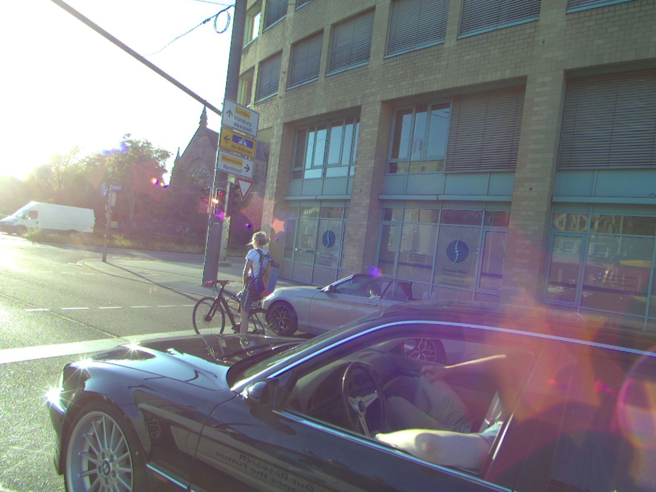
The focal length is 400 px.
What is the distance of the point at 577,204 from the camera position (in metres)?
11.3

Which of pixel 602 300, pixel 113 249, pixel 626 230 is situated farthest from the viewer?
pixel 113 249

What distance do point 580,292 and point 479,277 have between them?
2570 millimetres

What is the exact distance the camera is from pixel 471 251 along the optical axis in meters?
12.9

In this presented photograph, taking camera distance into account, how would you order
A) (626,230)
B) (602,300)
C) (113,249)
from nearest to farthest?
(602,300) → (626,230) → (113,249)

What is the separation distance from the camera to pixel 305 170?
18.2m

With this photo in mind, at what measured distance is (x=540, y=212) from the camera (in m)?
11.1

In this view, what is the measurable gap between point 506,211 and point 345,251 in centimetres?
545

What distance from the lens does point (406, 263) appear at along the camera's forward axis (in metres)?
14.2

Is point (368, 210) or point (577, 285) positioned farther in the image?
point (368, 210)

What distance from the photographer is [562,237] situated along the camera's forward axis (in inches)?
452

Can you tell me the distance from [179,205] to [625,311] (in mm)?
51754

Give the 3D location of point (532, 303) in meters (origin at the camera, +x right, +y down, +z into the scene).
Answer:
(5.43, 1.47, 11.05)

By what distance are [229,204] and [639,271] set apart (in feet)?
60.6

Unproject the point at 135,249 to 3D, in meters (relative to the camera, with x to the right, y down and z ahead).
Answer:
(-14.79, 0.28, 30.26)

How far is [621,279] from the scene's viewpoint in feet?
35.3

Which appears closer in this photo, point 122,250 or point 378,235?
point 378,235

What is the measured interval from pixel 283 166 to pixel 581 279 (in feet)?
40.3

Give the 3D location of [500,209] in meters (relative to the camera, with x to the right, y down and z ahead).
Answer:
(5.15, -1.04, 12.44)

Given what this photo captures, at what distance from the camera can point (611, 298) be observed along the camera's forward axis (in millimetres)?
10847

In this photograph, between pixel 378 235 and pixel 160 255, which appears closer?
pixel 378 235

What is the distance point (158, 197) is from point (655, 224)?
60.5 meters

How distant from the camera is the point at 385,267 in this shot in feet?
48.3
